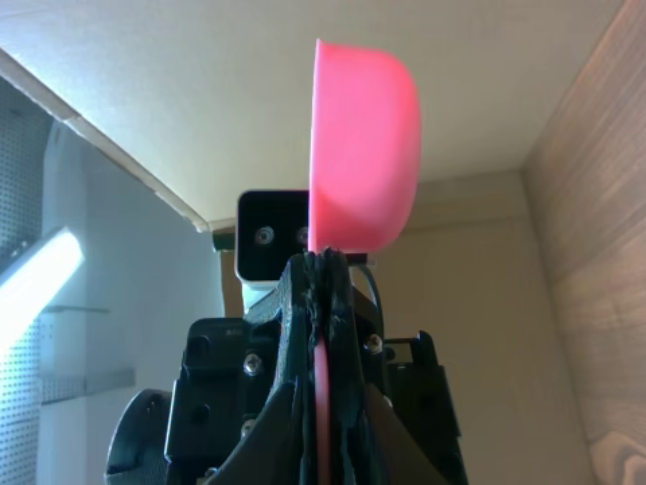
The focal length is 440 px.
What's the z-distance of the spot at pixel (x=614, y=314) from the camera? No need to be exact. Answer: 26in.
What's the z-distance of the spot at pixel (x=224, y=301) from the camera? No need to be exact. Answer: 42in.
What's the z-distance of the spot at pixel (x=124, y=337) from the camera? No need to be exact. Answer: 97in.
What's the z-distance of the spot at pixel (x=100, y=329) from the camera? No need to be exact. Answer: 98in.
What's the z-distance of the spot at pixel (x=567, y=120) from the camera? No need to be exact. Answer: 29in.
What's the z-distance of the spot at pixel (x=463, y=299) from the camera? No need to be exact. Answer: 37in.
